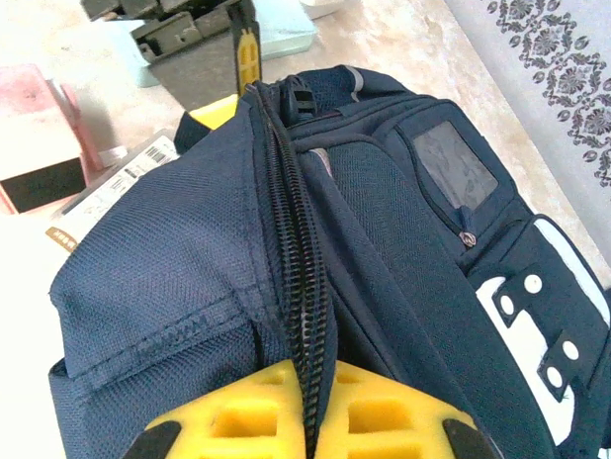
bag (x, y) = 174,249
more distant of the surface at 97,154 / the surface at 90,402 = the surface at 97,154
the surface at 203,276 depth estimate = 92 mm
